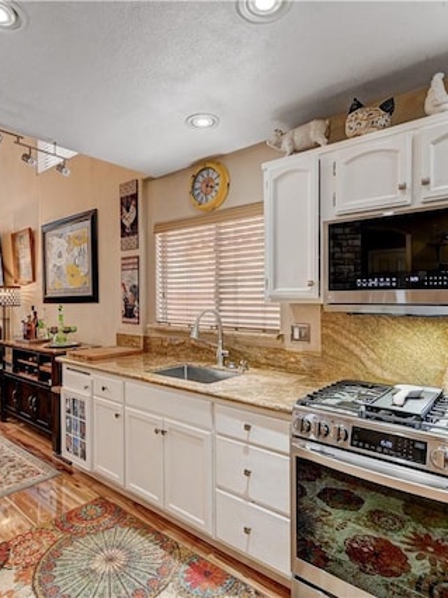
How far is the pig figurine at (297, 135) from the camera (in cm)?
229.1
